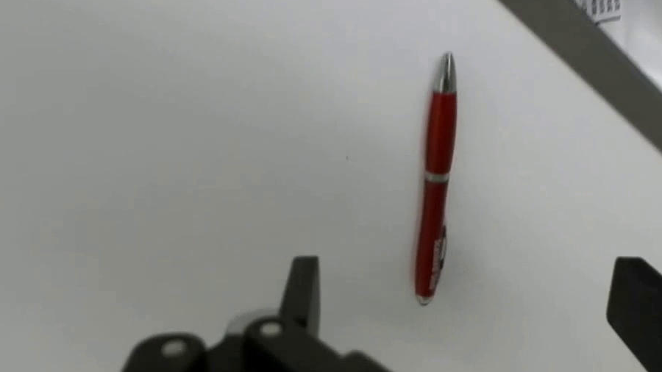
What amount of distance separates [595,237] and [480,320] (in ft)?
0.27

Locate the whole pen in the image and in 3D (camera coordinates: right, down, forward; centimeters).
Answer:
(438,164), at (5.1, -1.0, 25.4)

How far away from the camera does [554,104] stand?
246 millimetres

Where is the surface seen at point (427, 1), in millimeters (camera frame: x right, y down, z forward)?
(40, -75, 222)

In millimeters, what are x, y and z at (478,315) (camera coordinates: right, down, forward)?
(88, 77, 312)

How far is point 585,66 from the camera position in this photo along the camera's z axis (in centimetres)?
23.8

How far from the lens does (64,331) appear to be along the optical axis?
0.30 meters

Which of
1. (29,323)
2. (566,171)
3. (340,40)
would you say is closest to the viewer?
(340,40)

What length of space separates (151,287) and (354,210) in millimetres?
117

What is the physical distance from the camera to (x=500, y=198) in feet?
0.89

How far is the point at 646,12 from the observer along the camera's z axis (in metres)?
0.35

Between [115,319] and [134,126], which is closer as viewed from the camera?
[134,126]

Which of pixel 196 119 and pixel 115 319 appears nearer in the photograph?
pixel 196 119

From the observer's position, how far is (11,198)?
0.26 m

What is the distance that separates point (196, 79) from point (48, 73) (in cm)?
5.9

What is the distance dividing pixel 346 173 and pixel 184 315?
12.5cm

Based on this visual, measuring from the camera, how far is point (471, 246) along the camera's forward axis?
0.940 feet

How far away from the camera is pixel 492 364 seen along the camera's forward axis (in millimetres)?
334
